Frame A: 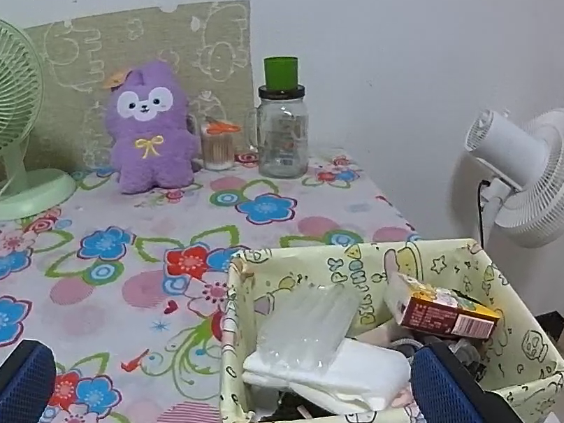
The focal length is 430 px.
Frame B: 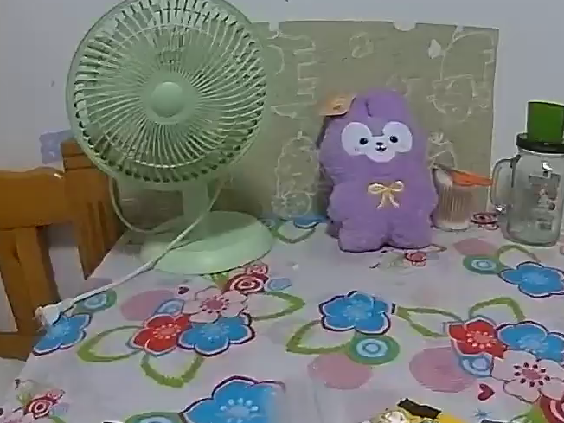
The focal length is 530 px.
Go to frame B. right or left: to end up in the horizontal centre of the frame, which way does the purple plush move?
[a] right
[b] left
[b]
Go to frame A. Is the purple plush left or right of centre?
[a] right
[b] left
[b]
